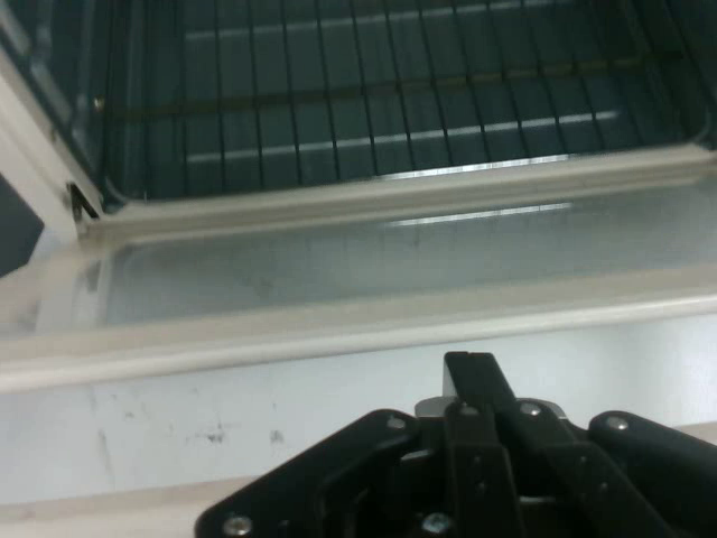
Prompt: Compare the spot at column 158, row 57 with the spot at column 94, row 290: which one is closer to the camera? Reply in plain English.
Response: The spot at column 94, row 290, by the look of it.

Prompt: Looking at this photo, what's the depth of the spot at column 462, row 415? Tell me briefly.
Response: Depth: 13.5 cm.

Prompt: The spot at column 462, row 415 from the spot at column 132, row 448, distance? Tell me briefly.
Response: roughly 29.0 cm

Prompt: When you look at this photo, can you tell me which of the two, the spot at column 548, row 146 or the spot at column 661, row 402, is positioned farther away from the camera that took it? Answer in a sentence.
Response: I think the spot at column 548, row 146.

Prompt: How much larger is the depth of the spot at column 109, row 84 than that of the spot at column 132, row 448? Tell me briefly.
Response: Around 5.7 cm deeper.

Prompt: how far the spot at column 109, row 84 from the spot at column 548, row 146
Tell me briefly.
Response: Best guess: 28.3 cm.

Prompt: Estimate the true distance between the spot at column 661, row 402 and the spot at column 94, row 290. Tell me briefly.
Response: Roughly 33.2 cm in a straight line.

